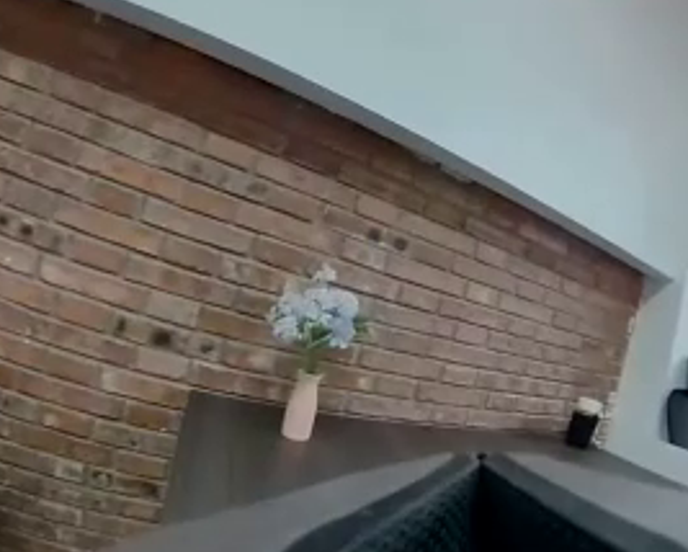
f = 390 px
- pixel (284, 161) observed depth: 88.1 centimeters
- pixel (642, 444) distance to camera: 94.3 centimeters
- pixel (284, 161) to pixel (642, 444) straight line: 133.7 centimeters
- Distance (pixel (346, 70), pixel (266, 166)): 27.0 centimeters
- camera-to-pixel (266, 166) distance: 87.2 centimeters
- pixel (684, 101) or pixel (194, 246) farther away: pixel (684, 101)
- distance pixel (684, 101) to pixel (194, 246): 177.7 centimeters
